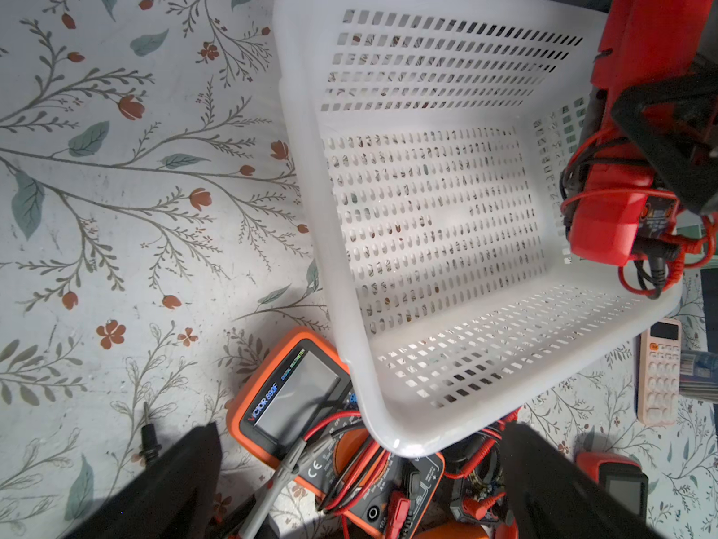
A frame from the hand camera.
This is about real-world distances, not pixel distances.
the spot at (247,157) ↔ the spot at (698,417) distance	723mm
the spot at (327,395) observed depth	213mm
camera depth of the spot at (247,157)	244mm
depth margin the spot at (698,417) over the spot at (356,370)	316mm
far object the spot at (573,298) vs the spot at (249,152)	the spot at (573,298)
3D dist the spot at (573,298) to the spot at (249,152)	333mm
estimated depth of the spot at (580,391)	375mm
